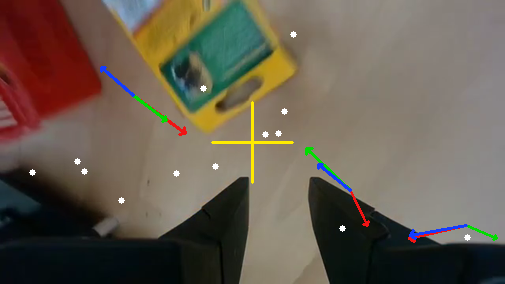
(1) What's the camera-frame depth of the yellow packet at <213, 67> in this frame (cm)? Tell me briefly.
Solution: Looks like 13.9 centimetres.
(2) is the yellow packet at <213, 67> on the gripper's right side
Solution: Nope
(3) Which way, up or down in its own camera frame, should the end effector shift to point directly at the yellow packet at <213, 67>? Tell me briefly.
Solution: Up.
